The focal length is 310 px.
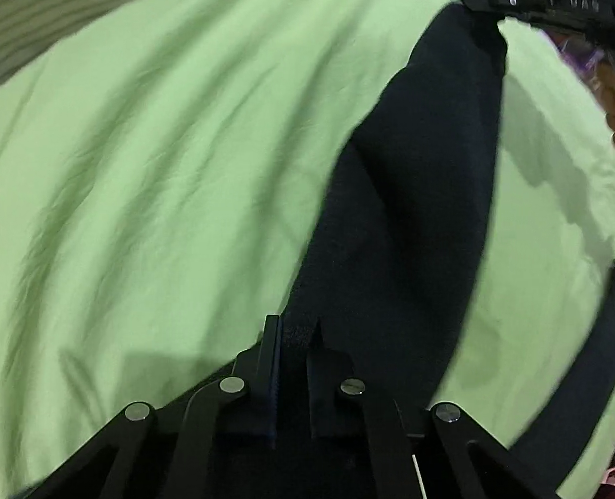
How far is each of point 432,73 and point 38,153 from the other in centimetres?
27.6

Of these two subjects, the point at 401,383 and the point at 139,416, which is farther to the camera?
the point at 401,383

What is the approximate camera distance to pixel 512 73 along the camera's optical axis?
0.268 meters

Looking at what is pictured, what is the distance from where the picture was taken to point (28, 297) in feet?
0.307

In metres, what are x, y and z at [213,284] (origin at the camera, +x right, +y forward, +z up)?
(-0.040, 0.127, -0.015)

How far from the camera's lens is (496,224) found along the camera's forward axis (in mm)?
193

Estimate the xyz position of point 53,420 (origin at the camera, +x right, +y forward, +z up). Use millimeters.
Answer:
(-118, 92, -82)

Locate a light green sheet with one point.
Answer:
[149,161]

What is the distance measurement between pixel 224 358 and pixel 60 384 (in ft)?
0.263

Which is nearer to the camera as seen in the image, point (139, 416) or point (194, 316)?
point (139, 416)

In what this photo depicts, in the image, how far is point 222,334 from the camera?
12.8 cm

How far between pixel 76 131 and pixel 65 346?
136mm

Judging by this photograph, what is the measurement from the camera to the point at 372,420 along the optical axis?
0.067 meters

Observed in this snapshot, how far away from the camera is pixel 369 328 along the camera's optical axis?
0.474ft

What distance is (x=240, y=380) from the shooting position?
0.080 m

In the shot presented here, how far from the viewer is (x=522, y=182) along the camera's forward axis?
214 mm

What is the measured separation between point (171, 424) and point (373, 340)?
4.05 inches
